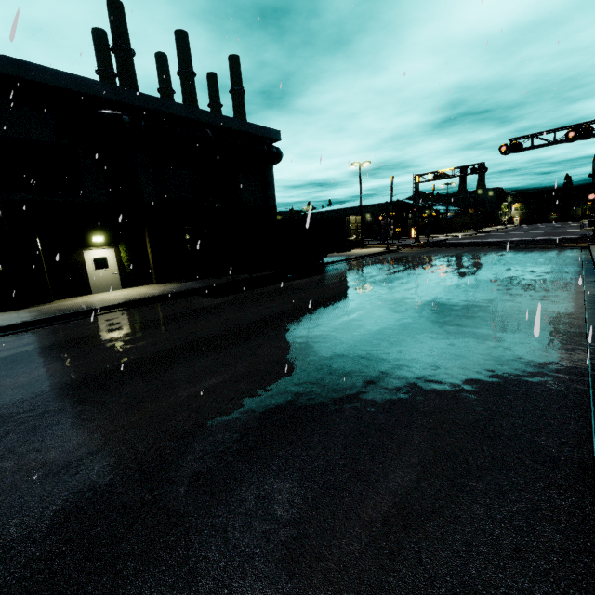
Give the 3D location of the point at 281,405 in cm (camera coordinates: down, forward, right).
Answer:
(174, 478, -26)

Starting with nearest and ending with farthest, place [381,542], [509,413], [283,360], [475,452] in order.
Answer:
[381,542], [475,452], [509,413], [283,360]

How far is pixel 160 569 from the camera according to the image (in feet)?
8.22

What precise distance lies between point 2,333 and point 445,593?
14042mm

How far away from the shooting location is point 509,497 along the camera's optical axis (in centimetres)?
291

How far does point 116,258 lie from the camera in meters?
17.2

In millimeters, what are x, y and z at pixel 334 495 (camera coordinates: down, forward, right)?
(2049, 3086, 381)

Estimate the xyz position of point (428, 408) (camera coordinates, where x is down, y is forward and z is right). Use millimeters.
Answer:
(1648, 4414, 1938)

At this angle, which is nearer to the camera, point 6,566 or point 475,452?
point 6,566

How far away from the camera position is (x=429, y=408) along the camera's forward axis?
4.41 meters

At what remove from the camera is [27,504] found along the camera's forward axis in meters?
3.26

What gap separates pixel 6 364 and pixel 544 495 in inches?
425

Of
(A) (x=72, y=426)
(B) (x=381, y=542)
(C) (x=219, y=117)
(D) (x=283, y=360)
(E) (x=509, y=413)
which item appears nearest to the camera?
(B) (x=381, y=542)

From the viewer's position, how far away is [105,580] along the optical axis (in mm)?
2453

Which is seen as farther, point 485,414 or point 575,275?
point 575,275

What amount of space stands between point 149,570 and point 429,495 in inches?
104

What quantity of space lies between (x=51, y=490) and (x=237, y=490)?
7.20 ft

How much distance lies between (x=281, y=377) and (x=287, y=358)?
91 cm

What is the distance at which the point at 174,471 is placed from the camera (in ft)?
11.7

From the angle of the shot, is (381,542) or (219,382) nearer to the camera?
(381,542)

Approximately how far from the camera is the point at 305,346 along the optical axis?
23.7ft

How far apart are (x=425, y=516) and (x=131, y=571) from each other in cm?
262

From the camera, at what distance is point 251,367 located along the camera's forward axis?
6.26m
